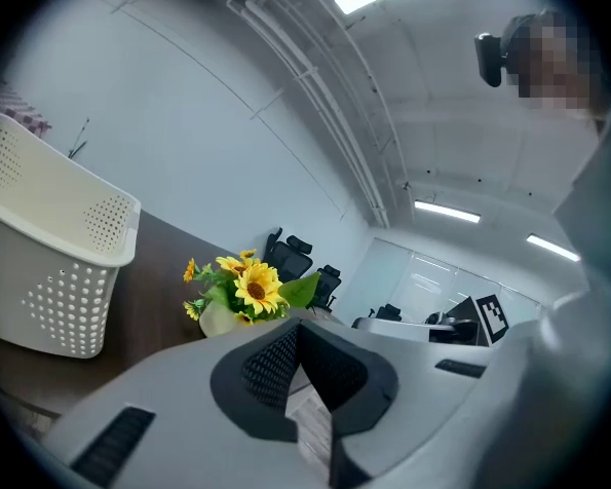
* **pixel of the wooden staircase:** Not in view.
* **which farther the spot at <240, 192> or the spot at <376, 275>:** The spot at <376, 275>.
